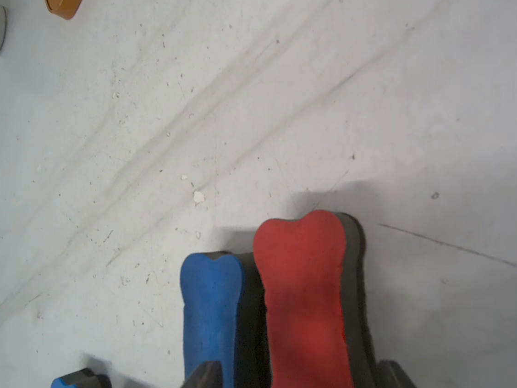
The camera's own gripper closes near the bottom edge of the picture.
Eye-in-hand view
Is my end effector aligned on the blue foam eraser at pixel (209, 317) inside 0.017 m?
=> No
what depth is the blue foam eraser at pixel (209, 317) at
Measure in metres.
=> Estimated at 0.129 m.
What distance lies between the red bone-shaped foam whiteboard eraser at pixel (307, 317) and the tips of the gripper? Measure in metres.
=> 0.017 m in a straight line.
